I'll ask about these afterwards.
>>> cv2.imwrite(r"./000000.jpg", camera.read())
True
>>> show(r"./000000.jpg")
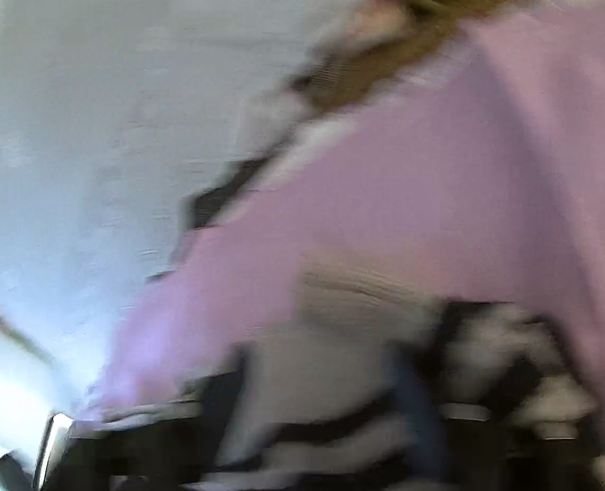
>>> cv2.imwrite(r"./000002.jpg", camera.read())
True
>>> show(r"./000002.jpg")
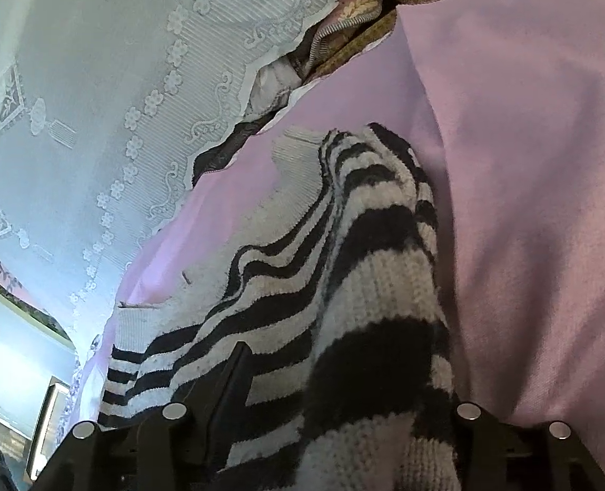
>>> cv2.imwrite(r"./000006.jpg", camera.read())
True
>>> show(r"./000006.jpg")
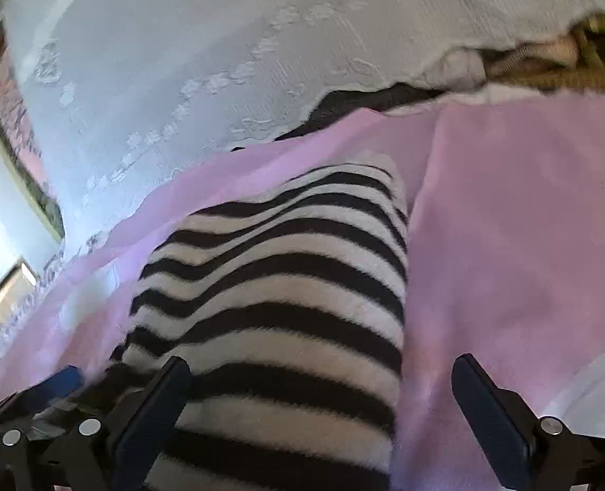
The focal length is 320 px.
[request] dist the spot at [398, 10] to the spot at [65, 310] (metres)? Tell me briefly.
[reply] Best guess: 0.672 m.
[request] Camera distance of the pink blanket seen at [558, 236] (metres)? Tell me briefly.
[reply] Estimated at 0.150 m.
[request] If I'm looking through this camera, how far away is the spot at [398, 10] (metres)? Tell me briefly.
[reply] Roughly 0.366 m from the viewpoint.
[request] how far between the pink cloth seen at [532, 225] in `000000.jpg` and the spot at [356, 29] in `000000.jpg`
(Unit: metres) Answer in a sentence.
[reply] It comes to 0.303 m.
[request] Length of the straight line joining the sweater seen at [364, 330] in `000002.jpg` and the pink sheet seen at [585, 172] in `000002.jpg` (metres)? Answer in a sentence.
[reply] That's roughly 0.085 m.
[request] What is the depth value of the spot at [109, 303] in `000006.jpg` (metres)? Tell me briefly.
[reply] 0.361 m.
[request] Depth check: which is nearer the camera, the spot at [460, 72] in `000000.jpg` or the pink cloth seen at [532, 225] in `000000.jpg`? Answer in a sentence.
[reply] I'd say the pink cloth seen at [532, 225] in `000000.jpg`.
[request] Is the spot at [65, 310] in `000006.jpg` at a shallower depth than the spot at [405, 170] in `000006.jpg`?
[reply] no
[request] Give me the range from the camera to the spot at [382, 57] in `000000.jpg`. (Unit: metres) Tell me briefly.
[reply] 0.308 m from the camera.
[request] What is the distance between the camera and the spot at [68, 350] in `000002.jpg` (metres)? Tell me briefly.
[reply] Approximately 1.438 m.
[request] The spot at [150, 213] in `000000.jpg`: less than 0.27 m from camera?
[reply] no
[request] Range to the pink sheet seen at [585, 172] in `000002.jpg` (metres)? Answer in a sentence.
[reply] It's roughly 0.070 m from the lens.
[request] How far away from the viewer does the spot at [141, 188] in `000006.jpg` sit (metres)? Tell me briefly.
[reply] 0.751 m from the camera.
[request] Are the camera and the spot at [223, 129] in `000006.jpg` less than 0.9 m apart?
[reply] yes
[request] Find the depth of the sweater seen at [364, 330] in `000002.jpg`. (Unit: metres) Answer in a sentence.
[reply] I'd estimate 0.067 m.
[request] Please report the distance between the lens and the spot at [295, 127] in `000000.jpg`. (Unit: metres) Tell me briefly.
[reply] Roughly 0.390 m from the viewpoint.
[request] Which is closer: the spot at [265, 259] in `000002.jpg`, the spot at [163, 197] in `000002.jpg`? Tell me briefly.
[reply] the spot at [265, 259] in `000002.jpg`
